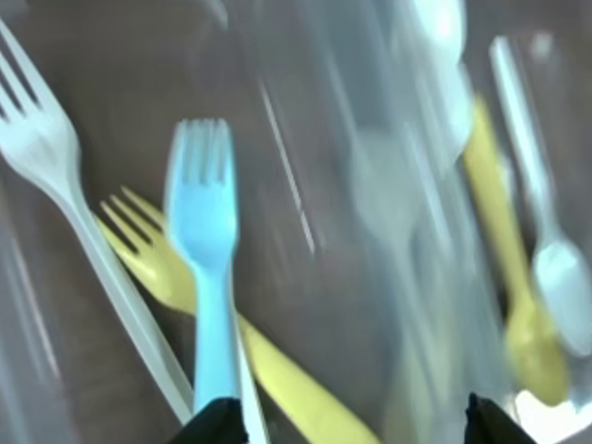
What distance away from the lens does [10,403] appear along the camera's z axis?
0.748 ft

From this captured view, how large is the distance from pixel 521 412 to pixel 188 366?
0.533 ft

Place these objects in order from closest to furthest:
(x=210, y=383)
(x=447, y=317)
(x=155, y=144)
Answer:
(x=210, y=383) < (x=155, y=144) < (x=447, y=317)

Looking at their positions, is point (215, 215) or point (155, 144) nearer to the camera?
point (215, 215)

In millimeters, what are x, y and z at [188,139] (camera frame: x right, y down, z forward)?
(-43, -34, 246)

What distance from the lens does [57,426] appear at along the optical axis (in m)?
0.23

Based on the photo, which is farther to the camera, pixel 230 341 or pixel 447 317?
pixel 447 317

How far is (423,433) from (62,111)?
0.21 meters

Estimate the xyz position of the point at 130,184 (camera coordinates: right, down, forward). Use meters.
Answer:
(-0.066, -0.015, 0.247)

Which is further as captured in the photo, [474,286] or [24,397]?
[474,286]

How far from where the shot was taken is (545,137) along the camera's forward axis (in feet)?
1.02

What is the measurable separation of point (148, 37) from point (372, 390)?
182 millimetres

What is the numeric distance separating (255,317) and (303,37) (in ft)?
0.42

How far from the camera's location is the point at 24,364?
23.0 cm

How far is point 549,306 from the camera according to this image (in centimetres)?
27.9

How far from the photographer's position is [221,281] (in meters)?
0.23

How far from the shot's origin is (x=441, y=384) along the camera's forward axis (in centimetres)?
27.6

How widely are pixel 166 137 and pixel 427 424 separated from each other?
0.574ft

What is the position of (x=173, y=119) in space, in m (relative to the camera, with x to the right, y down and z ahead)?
(-0.050, -0.043, 0.255)

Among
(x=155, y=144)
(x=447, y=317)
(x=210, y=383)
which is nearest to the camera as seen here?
(x=210, y=383)

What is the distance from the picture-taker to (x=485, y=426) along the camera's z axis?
8.0 cm

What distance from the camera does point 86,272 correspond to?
0.24 m

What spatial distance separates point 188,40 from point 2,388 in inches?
6.11
